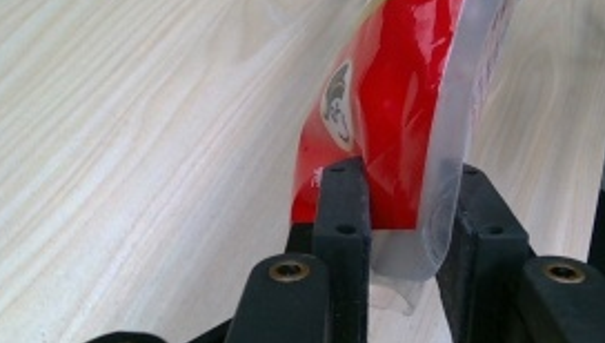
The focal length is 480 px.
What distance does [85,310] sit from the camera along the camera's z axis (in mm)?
228

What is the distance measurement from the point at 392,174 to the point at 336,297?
0.026 m

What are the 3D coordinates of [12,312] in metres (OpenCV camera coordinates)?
(-0.126, 0.062, 0.226)

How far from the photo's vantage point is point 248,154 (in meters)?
0.280

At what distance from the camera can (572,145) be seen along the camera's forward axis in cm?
30.5

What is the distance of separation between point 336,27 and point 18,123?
19.9 centimetres

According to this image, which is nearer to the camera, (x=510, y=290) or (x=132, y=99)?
(x=510, y=290)

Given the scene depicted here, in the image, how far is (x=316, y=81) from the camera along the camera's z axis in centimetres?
31.4

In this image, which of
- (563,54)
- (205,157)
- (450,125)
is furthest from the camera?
(563,54)

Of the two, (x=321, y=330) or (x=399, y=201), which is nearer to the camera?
(x=321, y=330)

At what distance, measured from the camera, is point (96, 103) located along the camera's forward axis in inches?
11.42

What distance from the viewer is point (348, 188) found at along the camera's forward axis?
98 mm

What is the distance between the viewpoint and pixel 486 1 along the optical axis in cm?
7.9

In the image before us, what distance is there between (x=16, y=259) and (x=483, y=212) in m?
0.227

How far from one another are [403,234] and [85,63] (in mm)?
268

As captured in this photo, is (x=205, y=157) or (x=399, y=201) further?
(x=205, y=157)

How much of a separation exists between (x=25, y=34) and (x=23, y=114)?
60 millimetres

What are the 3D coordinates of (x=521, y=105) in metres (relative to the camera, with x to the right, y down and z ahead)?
(0.151, -0.046, 0.320)

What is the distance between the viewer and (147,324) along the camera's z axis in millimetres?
226

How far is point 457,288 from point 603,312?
27 millimetres

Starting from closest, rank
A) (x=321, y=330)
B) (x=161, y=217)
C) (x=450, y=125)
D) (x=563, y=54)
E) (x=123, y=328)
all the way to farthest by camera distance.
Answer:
1. (x=321, y=330)
2. (x=450, y=125)
3. (x=123, y=328)
4. (x=161, y=217)
5. (x=563, y=54)

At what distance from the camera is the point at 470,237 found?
7.9 cm

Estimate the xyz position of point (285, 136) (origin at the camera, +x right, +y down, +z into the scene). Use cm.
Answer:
(-0.9, -2.0, 28.8)
